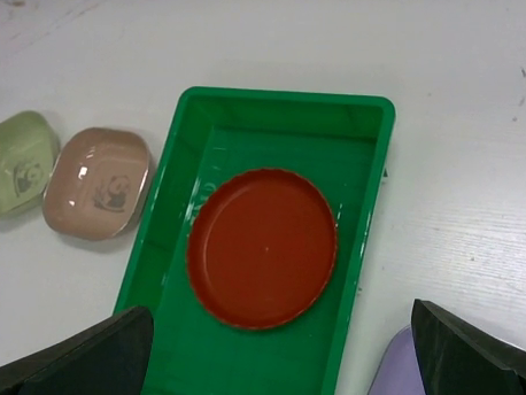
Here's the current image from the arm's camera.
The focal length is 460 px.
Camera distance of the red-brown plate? 49.6cm
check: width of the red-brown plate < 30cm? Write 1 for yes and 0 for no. 1
